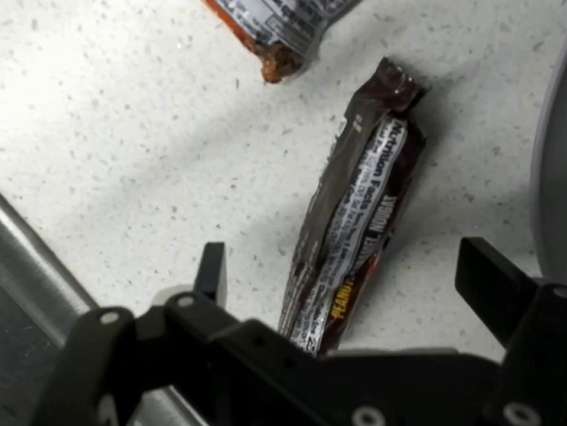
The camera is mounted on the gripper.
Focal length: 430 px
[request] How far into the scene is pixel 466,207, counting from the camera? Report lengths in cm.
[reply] 17.5 cm
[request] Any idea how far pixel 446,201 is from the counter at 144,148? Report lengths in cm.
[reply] 12.8 cm
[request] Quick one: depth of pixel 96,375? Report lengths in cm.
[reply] 8.5 cm
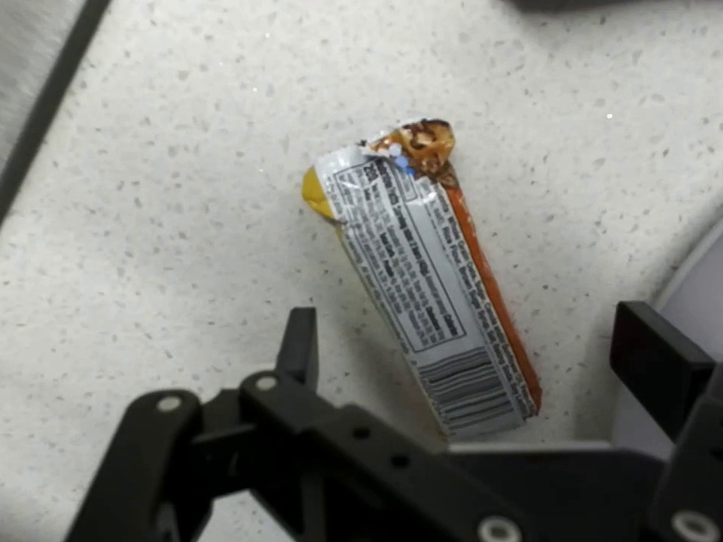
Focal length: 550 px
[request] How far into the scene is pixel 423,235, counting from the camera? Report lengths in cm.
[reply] 17.0 cm
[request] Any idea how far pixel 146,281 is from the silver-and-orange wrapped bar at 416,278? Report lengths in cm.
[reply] 10.4 cm
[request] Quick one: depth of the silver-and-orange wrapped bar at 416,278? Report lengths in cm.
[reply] 17.6 cm
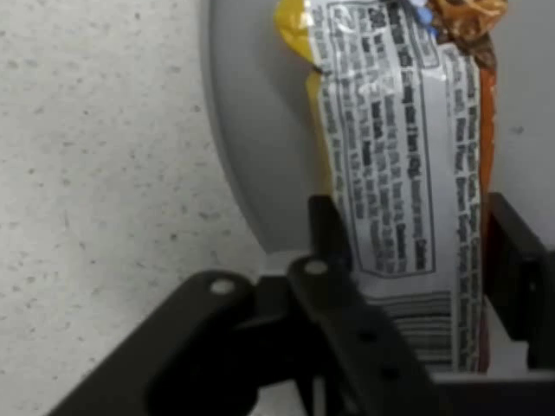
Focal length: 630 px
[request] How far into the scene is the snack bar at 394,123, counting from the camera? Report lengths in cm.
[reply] 14.1 cm
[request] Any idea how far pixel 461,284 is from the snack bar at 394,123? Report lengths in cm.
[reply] 4.6 cm
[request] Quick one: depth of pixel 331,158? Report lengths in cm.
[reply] 14.9 cm
